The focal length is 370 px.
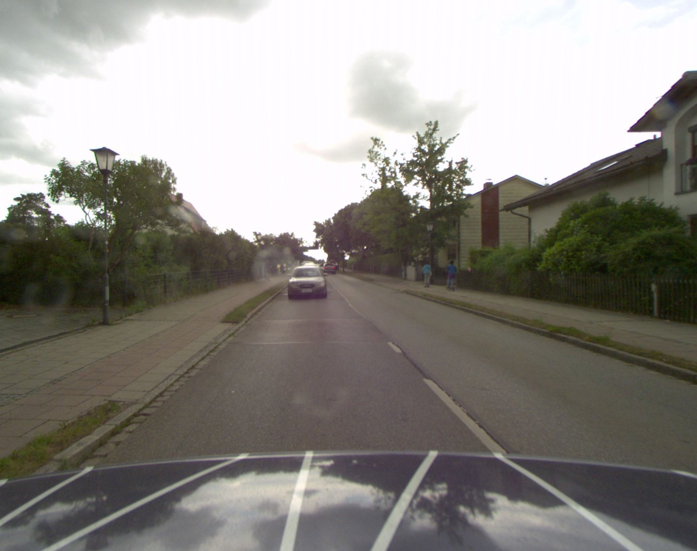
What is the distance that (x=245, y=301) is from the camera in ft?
48.4

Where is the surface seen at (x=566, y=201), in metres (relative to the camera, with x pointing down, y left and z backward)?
(-3.66, -10.49, -19.19)

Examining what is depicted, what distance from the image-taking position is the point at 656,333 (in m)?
8.26

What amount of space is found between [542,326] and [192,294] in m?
12.8

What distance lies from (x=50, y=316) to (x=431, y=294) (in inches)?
585

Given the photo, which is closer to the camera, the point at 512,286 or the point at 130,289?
the point at 130,289

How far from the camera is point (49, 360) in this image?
18.9ft

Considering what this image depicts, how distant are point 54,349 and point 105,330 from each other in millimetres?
1784

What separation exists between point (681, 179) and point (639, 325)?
726 centimetres

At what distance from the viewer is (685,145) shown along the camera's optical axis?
13.2m

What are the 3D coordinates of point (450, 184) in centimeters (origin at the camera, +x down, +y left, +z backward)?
(-722, -784, -3011)

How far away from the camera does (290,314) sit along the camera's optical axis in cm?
1204

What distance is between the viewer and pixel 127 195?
979 centimetres

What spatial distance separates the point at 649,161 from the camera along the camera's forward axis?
1368 cm

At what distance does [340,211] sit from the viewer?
63103 millimetres

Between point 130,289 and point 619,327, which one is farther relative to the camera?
point 130,289

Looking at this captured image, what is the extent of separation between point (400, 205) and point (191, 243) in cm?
2053

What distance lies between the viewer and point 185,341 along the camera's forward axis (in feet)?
24.7

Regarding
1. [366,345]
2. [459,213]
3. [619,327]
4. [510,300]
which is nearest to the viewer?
[366,345]

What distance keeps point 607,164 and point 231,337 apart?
68.2ft

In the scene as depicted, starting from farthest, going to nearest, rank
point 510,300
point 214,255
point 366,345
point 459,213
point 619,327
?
point 459,213 > point 214,255 > point 510,300 > point 619,327 > point 366,345

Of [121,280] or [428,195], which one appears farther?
[428,195]

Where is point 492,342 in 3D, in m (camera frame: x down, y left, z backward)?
(1.33, -2.83, -7.79)
